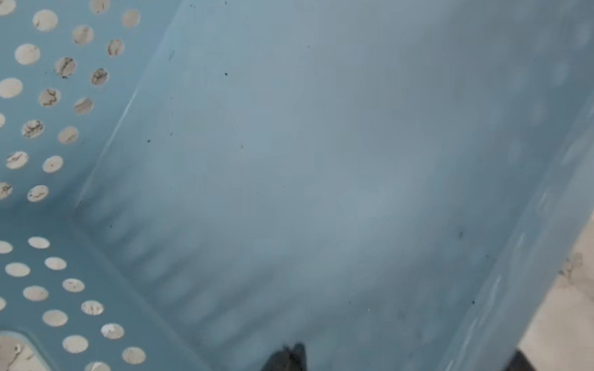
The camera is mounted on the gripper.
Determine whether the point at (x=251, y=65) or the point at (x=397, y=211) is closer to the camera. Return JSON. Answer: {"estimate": "point at (x=397, y=211)"}
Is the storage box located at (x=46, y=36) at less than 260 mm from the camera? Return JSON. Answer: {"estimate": true}
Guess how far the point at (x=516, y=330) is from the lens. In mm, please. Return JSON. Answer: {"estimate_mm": 79}
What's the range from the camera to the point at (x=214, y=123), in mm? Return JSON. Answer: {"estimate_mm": 217}
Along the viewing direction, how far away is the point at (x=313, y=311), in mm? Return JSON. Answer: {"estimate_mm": 190}
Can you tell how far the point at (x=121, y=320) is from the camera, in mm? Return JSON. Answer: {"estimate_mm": 217}
